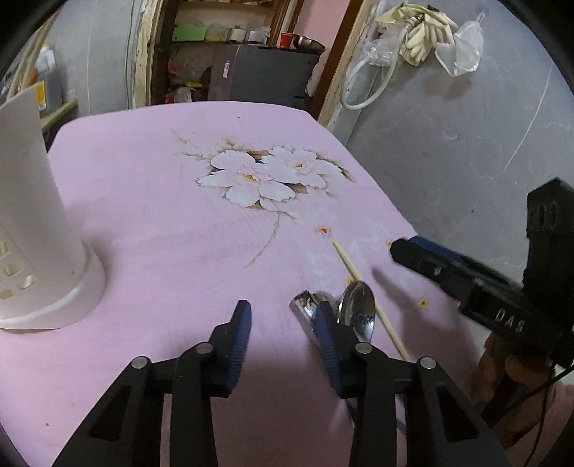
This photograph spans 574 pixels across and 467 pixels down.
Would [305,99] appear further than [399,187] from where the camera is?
Yes

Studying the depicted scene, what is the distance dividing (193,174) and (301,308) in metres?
0.163

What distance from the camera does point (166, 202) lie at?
16.6 centimetres

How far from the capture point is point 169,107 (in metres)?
0.274

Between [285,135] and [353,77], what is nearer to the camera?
[285,135]

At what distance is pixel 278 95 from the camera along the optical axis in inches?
37.16

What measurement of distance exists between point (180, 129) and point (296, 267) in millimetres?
251

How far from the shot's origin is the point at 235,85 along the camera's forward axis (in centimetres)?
81.3

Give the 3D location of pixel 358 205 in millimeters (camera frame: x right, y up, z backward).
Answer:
(81, 48, -226)

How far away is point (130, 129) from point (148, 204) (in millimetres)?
175

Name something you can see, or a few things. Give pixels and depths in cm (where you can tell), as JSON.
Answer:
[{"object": "grey wall", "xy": [466, 126]}, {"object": "pink floral cloth", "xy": [179, 201], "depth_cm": 17.0}, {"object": "steel spoon", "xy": [358, 310], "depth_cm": 12.4}, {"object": "white utensil holder", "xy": [32, 230]}, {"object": "shiny metal utensil", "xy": [307, 305], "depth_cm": 13.3}, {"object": "wooden chopstick", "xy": [348, 263], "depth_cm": 16.7}]

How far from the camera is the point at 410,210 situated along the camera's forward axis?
25.94 inches

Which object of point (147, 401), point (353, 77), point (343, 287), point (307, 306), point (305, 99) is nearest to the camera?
point (147, 401)

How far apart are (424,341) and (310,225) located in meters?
0.138

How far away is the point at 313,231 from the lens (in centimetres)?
18.1

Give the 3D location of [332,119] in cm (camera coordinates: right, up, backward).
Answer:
(20.0, 53.6, -77.9)

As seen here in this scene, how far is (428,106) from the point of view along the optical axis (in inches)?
18.87

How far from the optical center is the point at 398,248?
14.0 centimetres
